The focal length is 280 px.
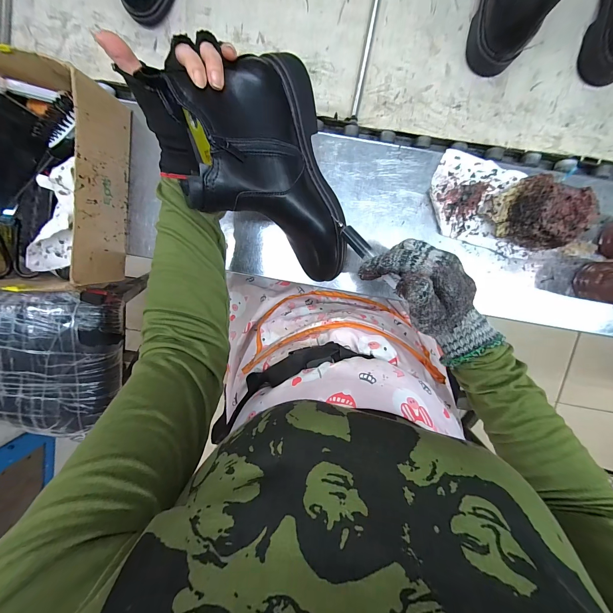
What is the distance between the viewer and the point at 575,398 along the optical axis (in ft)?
4.013

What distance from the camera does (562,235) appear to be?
14.00 inches

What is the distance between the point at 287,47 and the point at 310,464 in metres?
0.558

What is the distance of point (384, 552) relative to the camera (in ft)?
0.451

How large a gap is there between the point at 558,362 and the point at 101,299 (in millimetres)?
1610

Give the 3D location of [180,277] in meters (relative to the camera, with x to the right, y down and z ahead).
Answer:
(-0.131, -0.030, 0.290)

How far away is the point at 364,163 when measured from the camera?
1.393ft

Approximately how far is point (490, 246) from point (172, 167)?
0.453 meters

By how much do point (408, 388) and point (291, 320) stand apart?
19.0 cm

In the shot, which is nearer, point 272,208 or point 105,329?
point 272,208

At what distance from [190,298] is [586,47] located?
65.5 cm

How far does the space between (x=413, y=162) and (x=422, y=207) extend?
68mm

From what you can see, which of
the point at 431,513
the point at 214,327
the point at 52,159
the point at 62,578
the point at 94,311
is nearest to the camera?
the point at 62,578

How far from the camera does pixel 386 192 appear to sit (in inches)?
16.99

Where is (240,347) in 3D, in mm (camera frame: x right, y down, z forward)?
(-103, 65, 439)

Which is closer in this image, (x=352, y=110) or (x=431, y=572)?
(x=431, y=572)

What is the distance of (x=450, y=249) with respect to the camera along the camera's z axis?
0.444 m

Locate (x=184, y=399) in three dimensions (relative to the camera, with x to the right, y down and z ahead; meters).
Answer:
(-0.101, 0.077, 0.230)

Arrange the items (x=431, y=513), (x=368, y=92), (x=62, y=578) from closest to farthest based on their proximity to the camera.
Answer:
(x=62, y=578)
(x=431, y=513)
(x=368, y=92)

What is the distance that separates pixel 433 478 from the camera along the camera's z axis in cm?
16.5

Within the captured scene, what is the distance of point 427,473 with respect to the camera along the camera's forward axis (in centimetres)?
16.7

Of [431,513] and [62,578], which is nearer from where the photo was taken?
[62,578]

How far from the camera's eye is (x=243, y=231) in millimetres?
453
